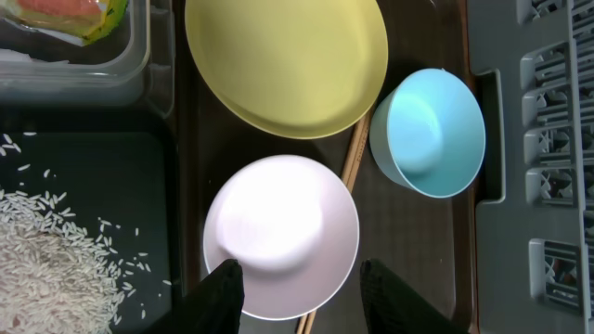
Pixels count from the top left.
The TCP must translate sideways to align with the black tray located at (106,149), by 14 cm left.
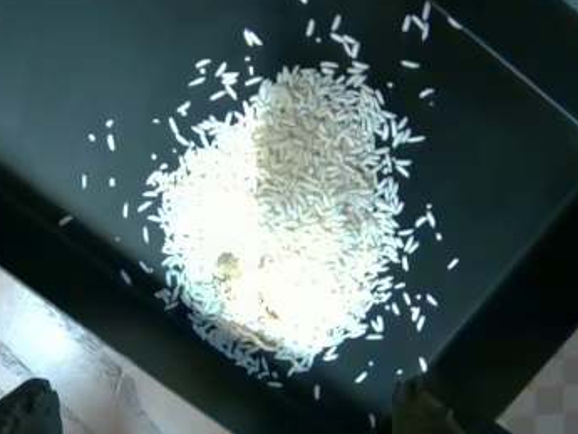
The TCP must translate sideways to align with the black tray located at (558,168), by 14 cm right.
